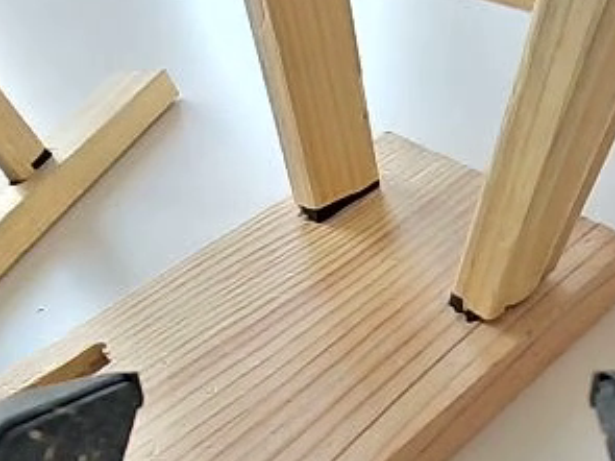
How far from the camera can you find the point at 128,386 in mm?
98

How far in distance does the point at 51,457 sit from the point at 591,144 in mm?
147

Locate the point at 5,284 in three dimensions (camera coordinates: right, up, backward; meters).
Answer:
(-0.140, -0.028, -0.319)

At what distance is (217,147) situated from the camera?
1.231ft

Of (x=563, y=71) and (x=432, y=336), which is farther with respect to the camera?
(x=432, y=336)

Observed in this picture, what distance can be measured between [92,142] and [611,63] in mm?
287

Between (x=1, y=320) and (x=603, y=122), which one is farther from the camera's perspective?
(x=1, y=320)

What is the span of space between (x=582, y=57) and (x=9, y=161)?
0.281 m

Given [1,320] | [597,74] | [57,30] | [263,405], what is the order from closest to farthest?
[597,74], [263,405], [1,320], [57,30]

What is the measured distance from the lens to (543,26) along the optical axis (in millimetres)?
149

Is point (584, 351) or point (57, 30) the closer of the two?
point (584, 351)

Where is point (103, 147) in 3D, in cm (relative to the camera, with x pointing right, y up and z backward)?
(-10.8, 4.2, -37.4)

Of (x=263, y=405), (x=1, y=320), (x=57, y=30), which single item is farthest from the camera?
(x=57, y=30)

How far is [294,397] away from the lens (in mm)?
198

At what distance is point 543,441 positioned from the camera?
0.189 metres

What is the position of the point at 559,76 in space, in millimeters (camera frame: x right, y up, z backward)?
(58, 35, -150)

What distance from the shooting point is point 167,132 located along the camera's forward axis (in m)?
0.399

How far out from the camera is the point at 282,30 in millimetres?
237

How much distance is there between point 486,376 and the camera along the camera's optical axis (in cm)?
18.9

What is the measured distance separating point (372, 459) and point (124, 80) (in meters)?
0.310

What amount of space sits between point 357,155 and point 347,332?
0.082m

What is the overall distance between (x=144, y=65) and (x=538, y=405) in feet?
1.210

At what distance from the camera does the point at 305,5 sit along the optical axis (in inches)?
9.34
